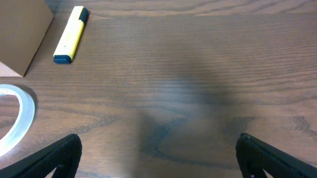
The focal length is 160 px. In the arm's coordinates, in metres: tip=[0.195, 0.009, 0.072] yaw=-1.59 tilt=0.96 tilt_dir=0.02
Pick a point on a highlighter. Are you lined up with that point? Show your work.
Highlighter: pixel (71, 34)
Spot straight below the gripper: (161, 161)
Gap right in the image ≈ -0.137 m
Gap up in the image ≈ 0.176 m
Image right, in the arm's axes = (cos(yaw), sin(yaw)) = (cos(-1.59), sin(-1.59)) = (-0.019, -1.000)
Image up, in the arm's axes = (-sin(yaw), cos(yaw)) = (1.000, -0.019)
Move = gap right * image right + gap up * image up = -0.137 * (-0.019, -1.000) + 0.176 * (1.000, -0.019) = (0.179, 0.134) m
Target = tip + move = (0.195, 0.009) + (0.179, 0.134) = (0.374, 0.143) m
Distance to move = sqrt(0.179^2 + 0.134^2) = 0.224 m
Lined up (within 0.02 m)? 0.224 >= 0.02, so no
